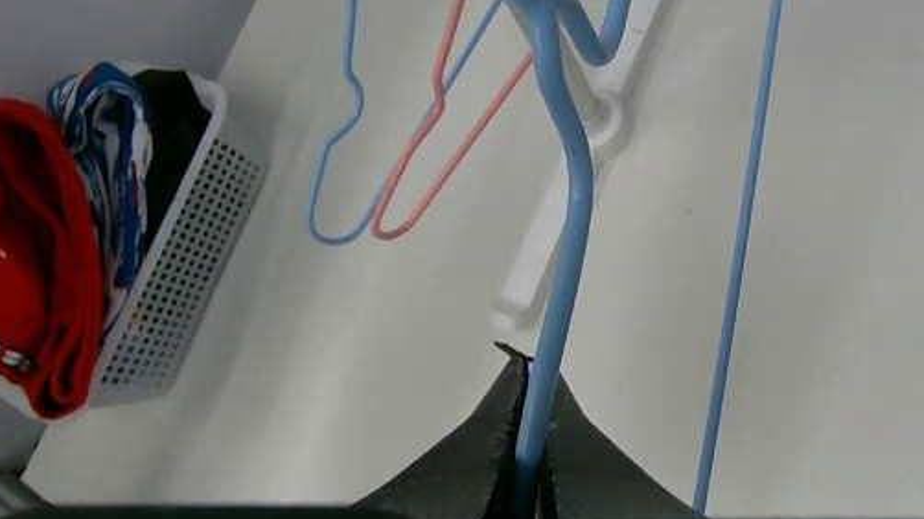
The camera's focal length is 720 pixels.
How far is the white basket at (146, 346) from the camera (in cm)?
70.0
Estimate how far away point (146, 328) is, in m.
0.673
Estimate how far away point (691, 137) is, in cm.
58.4
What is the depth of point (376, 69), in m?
0.752
